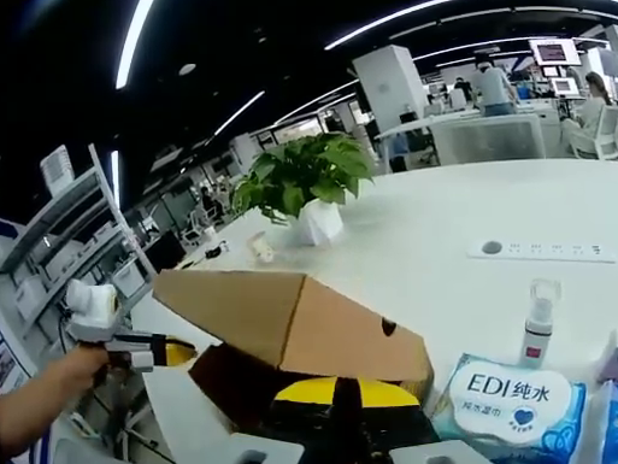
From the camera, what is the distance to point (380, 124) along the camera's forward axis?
509.5 centimetres

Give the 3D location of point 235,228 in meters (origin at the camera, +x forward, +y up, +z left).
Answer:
(1.525, 0.028, 0.453)

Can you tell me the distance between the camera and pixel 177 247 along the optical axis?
246.5 centimetres

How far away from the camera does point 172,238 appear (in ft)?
8.088

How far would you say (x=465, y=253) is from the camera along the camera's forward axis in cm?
39.6

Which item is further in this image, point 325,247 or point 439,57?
point 439,57

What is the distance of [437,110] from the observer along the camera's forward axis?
3780 millimetres

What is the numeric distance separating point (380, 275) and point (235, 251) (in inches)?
29.74

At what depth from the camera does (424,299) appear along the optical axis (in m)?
0.352

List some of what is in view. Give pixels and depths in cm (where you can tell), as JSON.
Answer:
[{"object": "pump bottle", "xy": [537, 323], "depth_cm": 13.5}, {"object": "white power strip", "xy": [540, 250], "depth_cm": 29.8}, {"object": "shoe box", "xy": [299, 328]}]

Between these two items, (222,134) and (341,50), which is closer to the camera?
(341,50)

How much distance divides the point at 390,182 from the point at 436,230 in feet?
1.657

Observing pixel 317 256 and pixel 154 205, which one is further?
pixel 154 205

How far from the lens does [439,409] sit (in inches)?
6.08

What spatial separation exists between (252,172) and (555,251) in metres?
0.704

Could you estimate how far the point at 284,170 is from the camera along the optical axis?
619 mm

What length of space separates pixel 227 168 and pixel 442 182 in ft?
22.591

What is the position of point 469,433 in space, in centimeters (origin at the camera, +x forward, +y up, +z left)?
(11.4, -14.7, -11.2)
